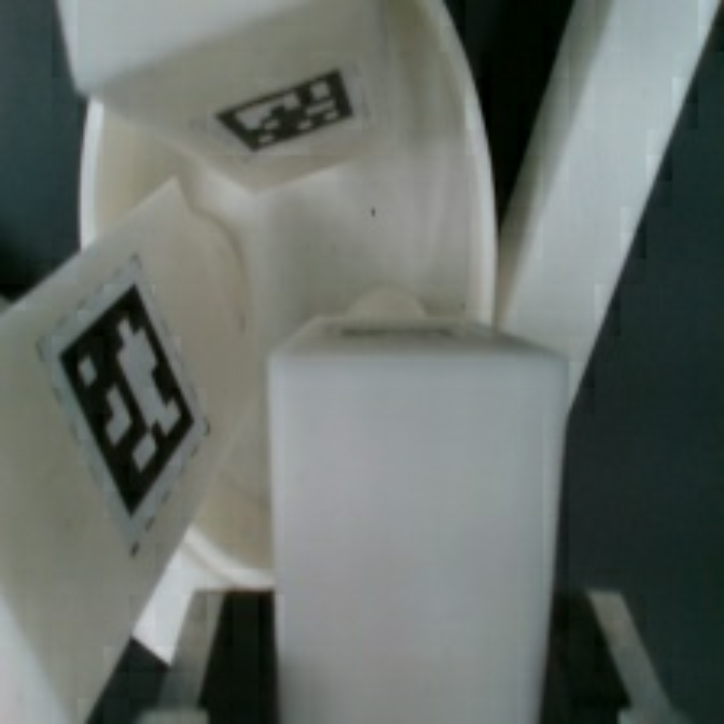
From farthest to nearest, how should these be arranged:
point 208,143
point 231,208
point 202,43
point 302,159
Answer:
point 231,208 > point 302,159 > point 208,143 > point 202,43

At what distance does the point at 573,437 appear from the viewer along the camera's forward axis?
160 millimetres

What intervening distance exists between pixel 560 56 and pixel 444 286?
4.7cm

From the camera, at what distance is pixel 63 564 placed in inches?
3.11

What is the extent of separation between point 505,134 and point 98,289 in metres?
0.106

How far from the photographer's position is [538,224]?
125mm

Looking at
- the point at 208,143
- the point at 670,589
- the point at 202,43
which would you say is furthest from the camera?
the point at 670,589

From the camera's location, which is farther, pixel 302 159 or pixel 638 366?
pixel 638 366

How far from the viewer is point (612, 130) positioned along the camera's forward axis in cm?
11.5

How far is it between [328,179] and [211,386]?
4.7 cm

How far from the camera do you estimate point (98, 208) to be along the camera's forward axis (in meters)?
0.126

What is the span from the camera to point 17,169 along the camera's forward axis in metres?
0.153

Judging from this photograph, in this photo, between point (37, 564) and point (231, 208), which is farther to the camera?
point (231, 208)

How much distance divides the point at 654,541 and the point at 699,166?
6.7 cm

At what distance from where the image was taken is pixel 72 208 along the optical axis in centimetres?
15.5

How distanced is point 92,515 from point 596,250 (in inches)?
4.28

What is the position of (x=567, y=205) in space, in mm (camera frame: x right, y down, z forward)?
(46, -20, 118)

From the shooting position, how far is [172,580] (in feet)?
0.461

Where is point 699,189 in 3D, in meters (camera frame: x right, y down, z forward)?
(0.095, -0.027, 0.146)

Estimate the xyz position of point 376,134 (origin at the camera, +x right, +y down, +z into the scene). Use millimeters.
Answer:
(2, -28, 113)

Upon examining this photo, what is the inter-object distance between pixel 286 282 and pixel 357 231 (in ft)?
0.073

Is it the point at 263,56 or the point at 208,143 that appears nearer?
the point at 263,56

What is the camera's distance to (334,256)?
0.145m
